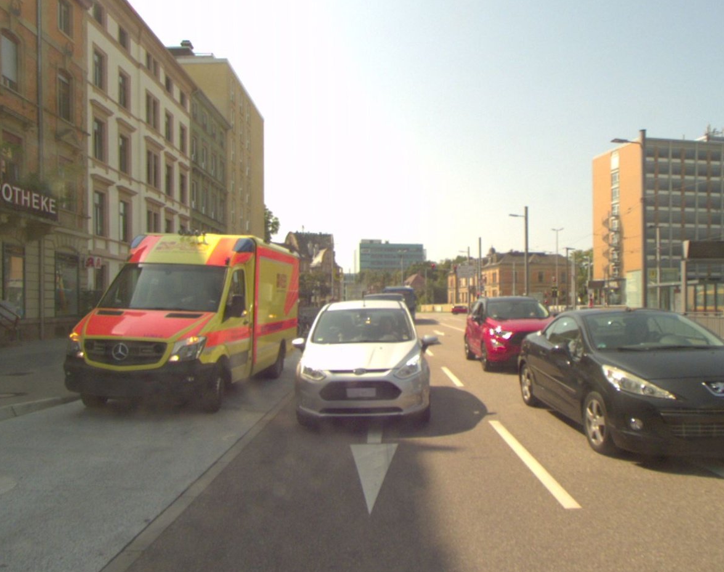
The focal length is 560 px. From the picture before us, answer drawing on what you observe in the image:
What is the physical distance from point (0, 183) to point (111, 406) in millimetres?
16953

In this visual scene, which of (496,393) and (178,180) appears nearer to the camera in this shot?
(496,393)

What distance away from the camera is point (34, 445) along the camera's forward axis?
6339 mm

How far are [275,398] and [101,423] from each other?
3.05m

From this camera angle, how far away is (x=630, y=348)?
6.63 meters

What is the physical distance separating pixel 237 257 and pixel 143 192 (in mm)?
24953

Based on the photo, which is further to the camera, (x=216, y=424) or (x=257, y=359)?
(x=257, y=359)

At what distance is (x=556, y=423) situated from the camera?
7.24 m

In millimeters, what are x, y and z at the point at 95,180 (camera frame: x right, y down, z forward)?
(-12299, -4845, 26526)

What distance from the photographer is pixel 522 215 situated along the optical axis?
44.0 m

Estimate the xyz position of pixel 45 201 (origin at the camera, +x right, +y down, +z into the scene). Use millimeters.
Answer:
(-11410, -3030, 20711)

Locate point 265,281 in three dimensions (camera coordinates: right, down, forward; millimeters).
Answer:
(-1699, -73, 10066)

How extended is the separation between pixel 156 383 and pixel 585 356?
5.30 metres

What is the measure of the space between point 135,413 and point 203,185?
1436 inches

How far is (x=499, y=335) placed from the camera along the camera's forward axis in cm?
1125

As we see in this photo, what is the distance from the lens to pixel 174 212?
3598cm

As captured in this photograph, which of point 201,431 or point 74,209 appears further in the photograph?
point 74,209

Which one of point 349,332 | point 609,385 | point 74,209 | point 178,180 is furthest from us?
point 178,180

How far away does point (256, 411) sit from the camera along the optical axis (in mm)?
8767

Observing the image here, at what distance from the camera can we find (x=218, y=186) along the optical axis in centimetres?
4559

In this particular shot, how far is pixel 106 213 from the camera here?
27.8m

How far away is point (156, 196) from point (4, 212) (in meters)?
15.0

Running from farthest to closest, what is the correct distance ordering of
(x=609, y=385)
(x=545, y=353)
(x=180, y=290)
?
(x=180, y=290) > (x=545, y=353) > (x=609, y=385)
